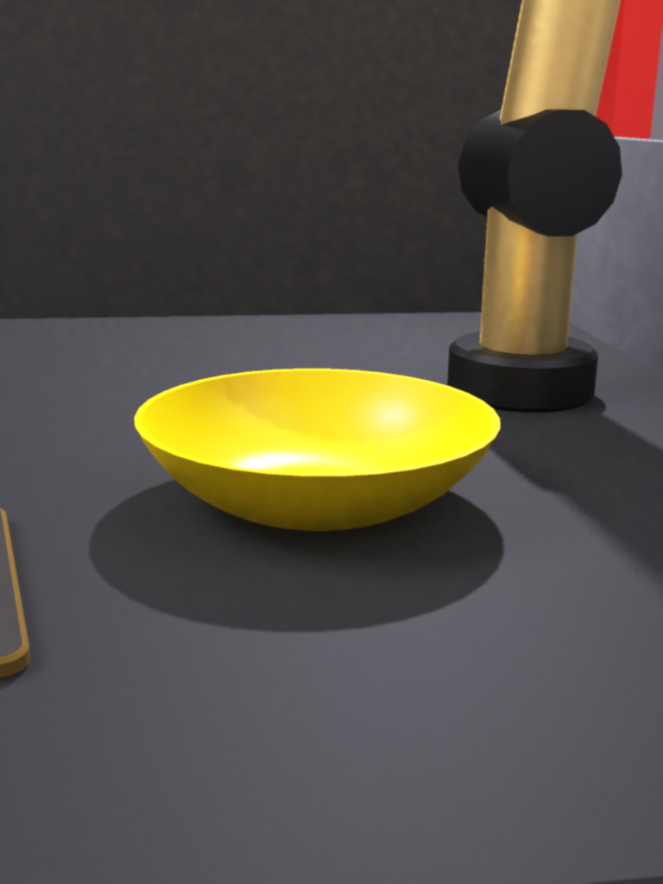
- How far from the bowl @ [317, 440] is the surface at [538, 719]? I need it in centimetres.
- 26.0 centimeters
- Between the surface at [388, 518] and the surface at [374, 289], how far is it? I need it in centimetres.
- 58.8 centimeters
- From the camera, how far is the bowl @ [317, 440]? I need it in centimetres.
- 55.9 centimeters
